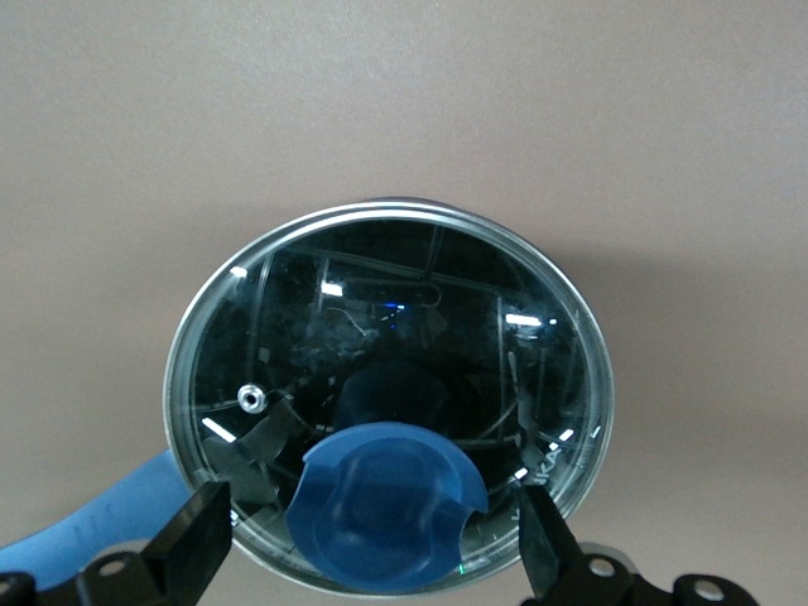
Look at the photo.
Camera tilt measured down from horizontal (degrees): 72
